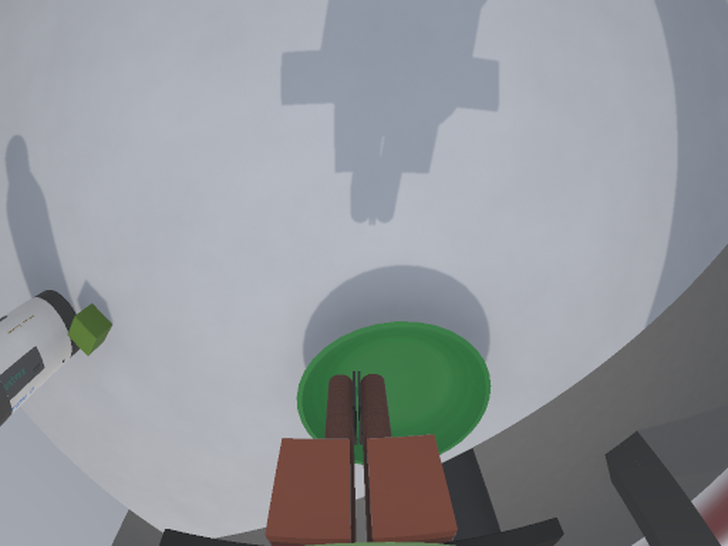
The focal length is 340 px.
### At what distance from the camera does the bowl at x=414, y=376 appear in cm? A rough figure will do. Just the number.
20

### The cube at x=90, y=329: more than 9 cm from the lens or not? Reply YES or NO.
YES.

### distance from camera to pixel x=471, y=172 in cm? A rough figure will do. Just the number.
16

### Judge whether pixel x=710, y=373 lies more than 92 cm away from the camera. Reply YES or NO.
YES.

### does pixel x=295, y=243 sit further than 36 cm away from the lens
Reply YES or NO.
NO.

### Which of pixel x=381, y=238 and pixel x=492, y=459 is at the greater distance from the camera?
pixel x=492, y=459

### Give me the depth of pixel x=471, y=206. Report lengths in cm. A rough figure will do. Just the number.
17

